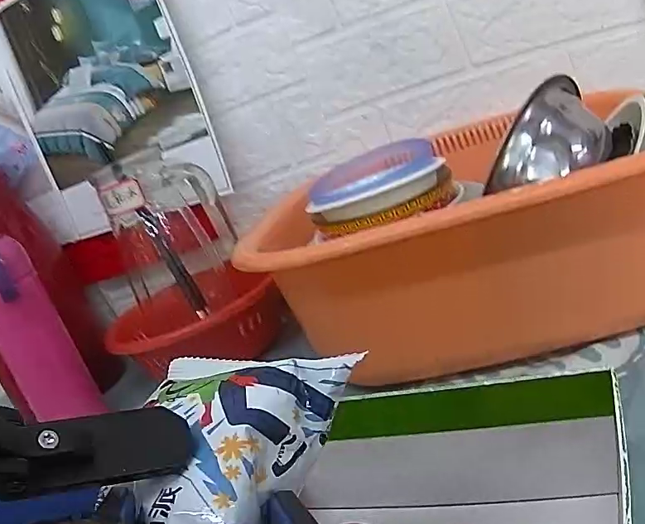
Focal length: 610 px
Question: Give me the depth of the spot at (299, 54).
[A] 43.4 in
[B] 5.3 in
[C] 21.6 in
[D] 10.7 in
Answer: C

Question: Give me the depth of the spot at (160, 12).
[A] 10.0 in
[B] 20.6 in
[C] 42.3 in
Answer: B

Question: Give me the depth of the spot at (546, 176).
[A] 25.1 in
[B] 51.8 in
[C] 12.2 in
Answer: C

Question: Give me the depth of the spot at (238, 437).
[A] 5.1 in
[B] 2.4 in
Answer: A

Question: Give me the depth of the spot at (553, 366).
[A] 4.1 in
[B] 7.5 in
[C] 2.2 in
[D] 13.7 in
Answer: D

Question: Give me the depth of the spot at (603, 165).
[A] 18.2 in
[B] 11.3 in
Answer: B

